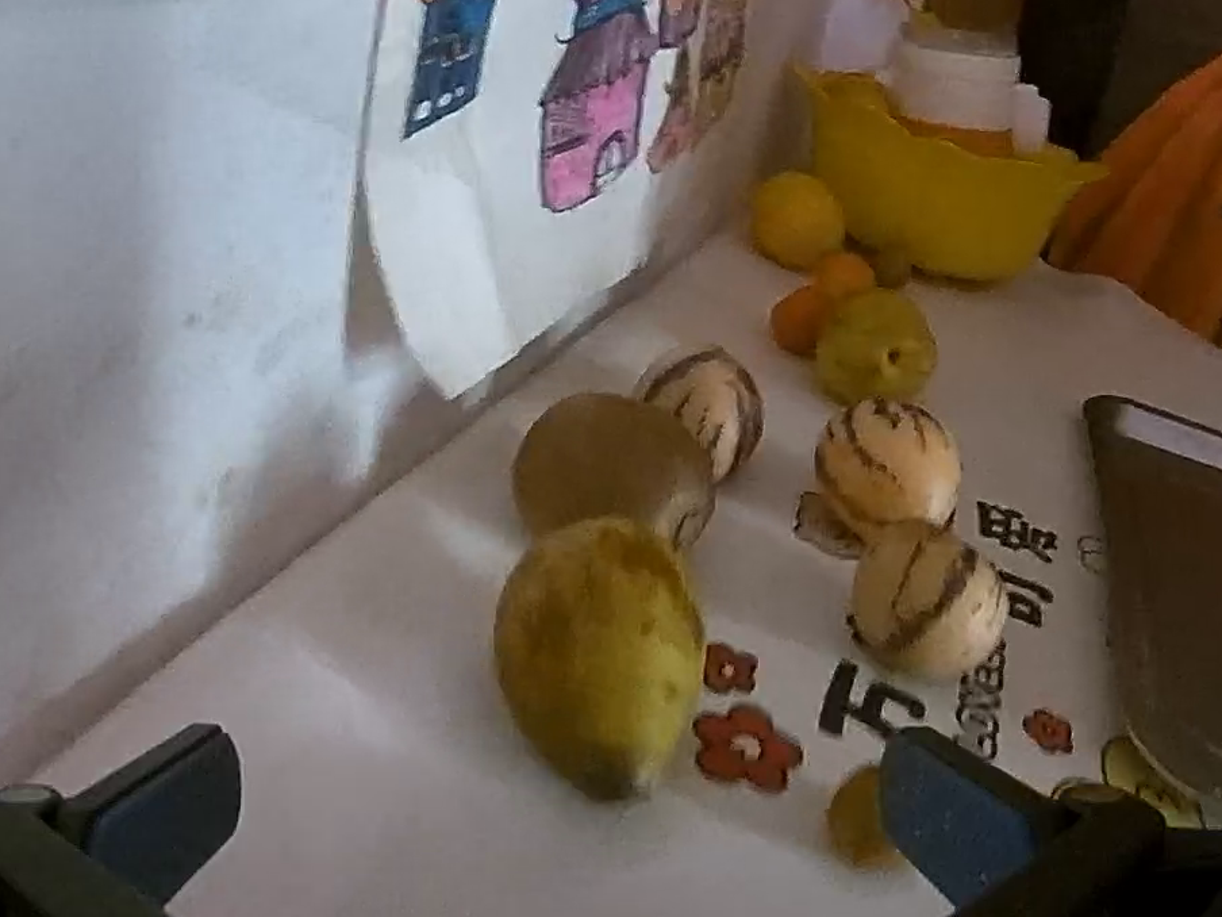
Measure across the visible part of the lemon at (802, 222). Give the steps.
Physical size ~ 5.5 cm
Edges: (750, 222), (844, 222)
Size in pixels = 844 - 750 = 94 px
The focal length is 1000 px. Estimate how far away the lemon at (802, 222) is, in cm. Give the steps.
Depth = focal length * physical size / size in pixels = 1000 * 5.5 / 94 = 58.5 cm
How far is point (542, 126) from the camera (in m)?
0.324
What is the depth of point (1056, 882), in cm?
7.7
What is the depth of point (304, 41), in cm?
20.9
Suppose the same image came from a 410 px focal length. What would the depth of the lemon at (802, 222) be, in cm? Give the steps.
Depth = focal length * physical size / size in pixels = 410 * 5.5 / 94 = 24.0 cm
